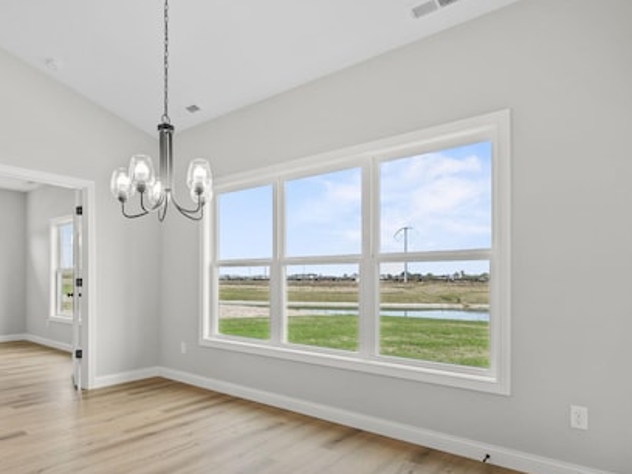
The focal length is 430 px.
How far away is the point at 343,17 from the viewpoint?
3.15 meters

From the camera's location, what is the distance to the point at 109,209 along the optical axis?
14.9 ft

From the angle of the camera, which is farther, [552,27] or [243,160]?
[243,160]

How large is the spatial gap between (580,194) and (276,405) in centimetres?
280

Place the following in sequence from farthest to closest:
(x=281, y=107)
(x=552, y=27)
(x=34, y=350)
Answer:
(x=34, y=350)
(x=281, y=107)
(x=552, y=27)

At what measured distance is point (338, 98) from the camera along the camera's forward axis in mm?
3661

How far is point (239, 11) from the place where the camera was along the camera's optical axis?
3.19 m

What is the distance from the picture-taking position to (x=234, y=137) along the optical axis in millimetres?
4359

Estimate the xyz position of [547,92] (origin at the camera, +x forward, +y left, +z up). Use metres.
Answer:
(2.80, -1.35, 0.84)

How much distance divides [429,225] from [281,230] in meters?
1.41

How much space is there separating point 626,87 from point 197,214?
3637 millimetres

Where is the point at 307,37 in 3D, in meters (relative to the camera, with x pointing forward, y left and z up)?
(3.36, 0.09, 1.47)

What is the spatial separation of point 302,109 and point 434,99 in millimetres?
1165

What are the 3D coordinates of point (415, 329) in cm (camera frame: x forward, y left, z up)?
(339, -76, -73)

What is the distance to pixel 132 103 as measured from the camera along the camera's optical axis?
442 centimetres

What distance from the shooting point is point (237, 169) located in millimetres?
4302

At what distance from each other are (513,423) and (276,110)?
3115mm

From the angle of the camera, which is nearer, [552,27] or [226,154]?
[552,27]

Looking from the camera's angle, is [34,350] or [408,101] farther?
[34,350]

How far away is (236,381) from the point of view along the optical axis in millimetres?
4116

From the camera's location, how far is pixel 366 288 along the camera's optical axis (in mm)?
3478

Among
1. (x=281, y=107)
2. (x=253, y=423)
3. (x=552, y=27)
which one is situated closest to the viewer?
(x=552, y=27)

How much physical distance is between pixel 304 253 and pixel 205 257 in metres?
1.27
